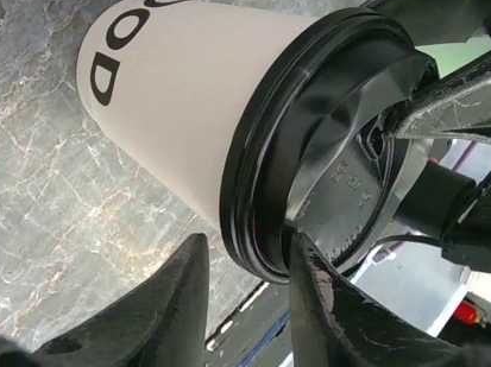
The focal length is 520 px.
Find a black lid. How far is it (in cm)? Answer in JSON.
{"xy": [315, 158], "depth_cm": 13.1}
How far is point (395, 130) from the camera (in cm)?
14.8
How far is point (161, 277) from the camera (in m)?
0.108
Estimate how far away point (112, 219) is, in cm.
25.1
